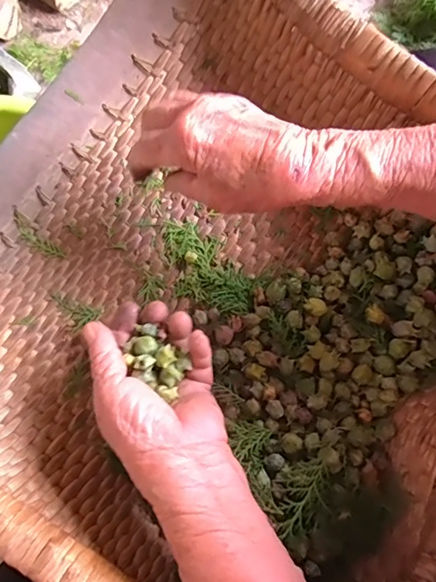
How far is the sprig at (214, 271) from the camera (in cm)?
38.4
